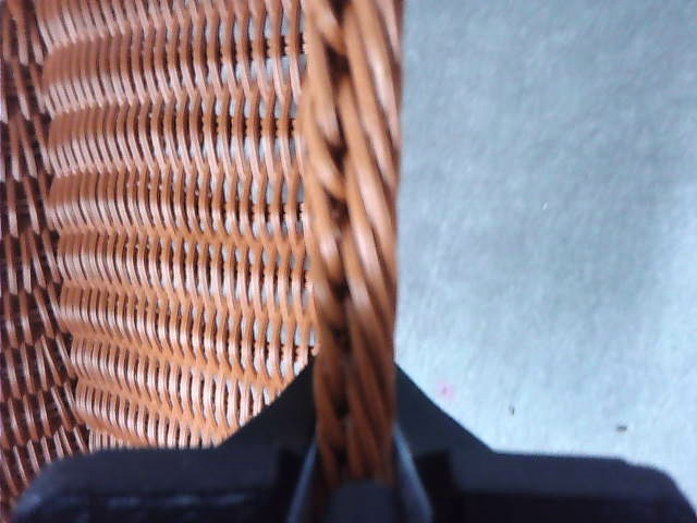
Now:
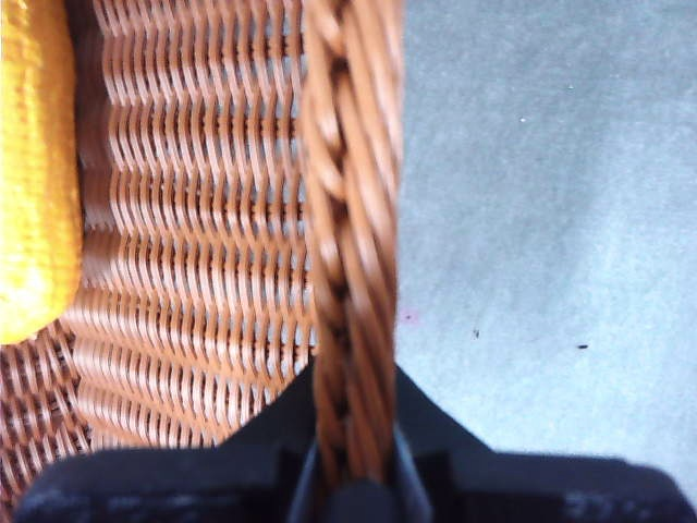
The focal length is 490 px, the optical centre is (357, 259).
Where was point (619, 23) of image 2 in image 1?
[632, 115]
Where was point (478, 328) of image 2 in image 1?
[514, 405]
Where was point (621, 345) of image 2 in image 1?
[663, 429]
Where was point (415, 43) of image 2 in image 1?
[443, 142]
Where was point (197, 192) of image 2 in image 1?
moved
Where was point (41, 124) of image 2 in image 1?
hidden
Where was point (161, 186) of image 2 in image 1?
moved
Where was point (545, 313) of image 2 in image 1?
[580, 392]
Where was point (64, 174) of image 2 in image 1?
hidden
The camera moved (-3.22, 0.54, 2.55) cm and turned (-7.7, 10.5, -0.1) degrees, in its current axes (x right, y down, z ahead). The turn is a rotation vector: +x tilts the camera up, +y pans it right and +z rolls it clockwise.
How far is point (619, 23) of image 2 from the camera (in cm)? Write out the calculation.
Same point in image 1: (632, 115)
Lens distortion: small
With the camera's turn undone = (632, 115) rotated by (7.7, -10.5, 0.1) degrees = (534, 56)
Parallax in x = 534 - 619 = -85 px
Pixels from centre = 534 - 357 = 177 px
Depth = (focal length * move right - pixels from centre * move ahead) / parallax = (490 * (-3.22) - 177 * 2.55) / (-85) = (-1577.8 - 451.35) / (-85) = -2029.15 / (-85) = 23.9 cm
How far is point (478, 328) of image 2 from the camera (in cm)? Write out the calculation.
Same point in image 1: (514, 405)
Lens distortion: small
With the camera's turn undone = (514, 405) rotated by (7.7, -10.5, 0.1) degrees = (416, 331)
Parallax in x = 416 - 478 = -62 px
Pixels from centre = 416 - 357 = 59 px
Depth = (focal length * move right - pixels from centre * move ahead) / parallax = (490 * (-3.22) - 59 * 2.55) / (-62) = (-1577.8 - 150.45) / (-62) = -1728.25 / (-62) = 27.9 cm
